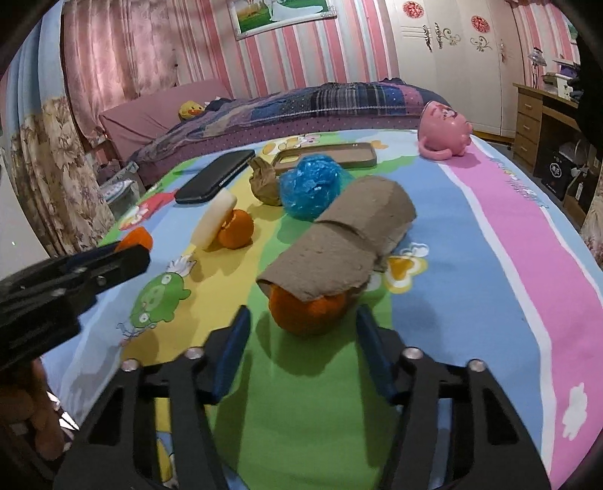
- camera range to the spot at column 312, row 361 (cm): 11.5
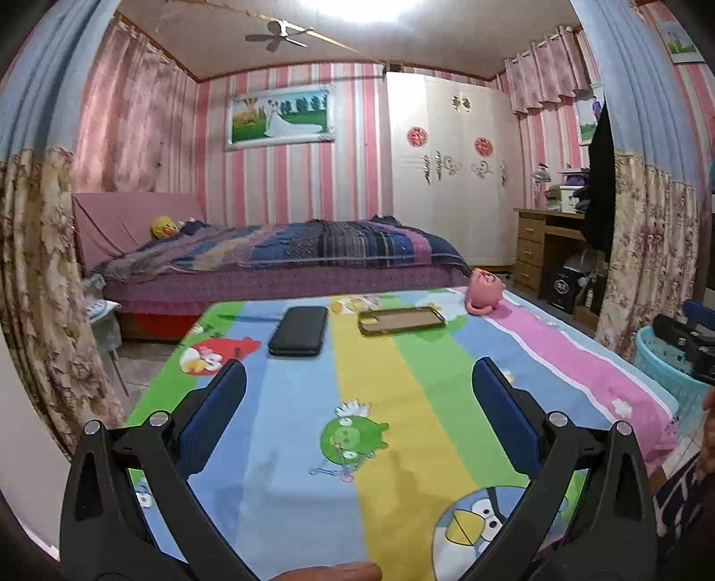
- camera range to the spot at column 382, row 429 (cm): 24.8
